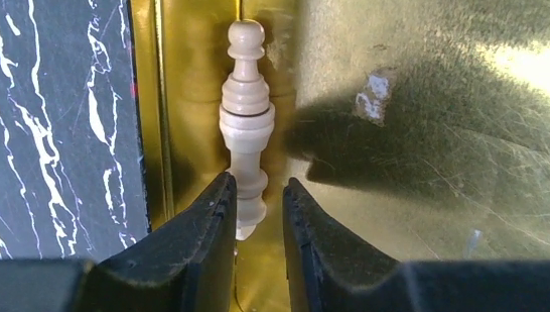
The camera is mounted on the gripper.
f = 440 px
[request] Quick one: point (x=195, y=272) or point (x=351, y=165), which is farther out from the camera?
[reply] point (x=351, y=165)
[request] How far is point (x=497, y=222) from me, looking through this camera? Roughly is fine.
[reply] 13 cm
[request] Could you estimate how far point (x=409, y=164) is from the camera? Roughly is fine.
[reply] 13 cm
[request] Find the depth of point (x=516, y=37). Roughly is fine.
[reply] 10 cm
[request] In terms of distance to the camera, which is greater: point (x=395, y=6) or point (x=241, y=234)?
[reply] point (x=241, y=234)
